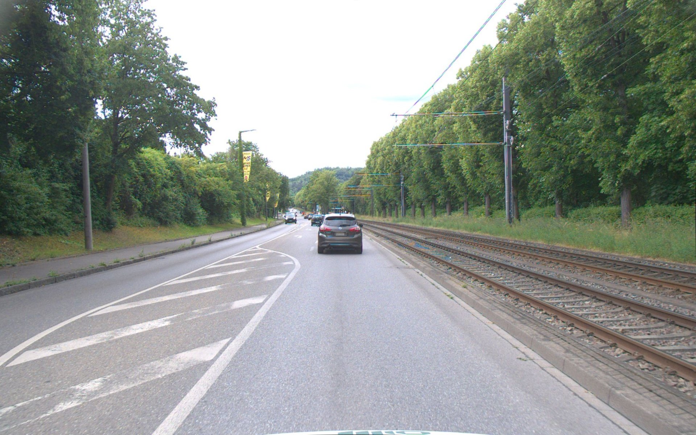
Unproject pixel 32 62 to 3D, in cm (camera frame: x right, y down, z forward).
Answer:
(-997, -448, 1820)

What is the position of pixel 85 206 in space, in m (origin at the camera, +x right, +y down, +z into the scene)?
(-13.15, -0.35, 28.74)

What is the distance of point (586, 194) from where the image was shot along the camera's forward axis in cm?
3450

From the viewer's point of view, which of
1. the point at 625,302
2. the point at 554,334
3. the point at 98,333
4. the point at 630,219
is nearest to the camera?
the point at 554,334

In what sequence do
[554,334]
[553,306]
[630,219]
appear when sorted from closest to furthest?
[554,334]
[553,306]
[630,219]

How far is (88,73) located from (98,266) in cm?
563

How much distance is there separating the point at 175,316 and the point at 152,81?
25902 millimetres

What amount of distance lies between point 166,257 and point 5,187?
6179 mm

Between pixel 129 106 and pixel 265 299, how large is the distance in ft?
68.9

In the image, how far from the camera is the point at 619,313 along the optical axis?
32.0 ft

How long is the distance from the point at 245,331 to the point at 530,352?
3621 mm

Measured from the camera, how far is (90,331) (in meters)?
7.99

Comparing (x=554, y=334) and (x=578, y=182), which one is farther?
(x=578, y=182)

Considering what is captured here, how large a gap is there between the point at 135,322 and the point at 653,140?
22726 mm

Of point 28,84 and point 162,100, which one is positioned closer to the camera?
point 28,84

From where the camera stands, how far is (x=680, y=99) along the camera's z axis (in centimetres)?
2188

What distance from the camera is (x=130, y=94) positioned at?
30.0 meters

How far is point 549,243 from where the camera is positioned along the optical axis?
26.4 meters

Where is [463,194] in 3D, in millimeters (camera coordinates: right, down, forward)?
(10979, -1827, 58763)

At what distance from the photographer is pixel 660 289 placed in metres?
12.3

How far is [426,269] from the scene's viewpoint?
15720 mm

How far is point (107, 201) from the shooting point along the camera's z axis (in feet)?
101
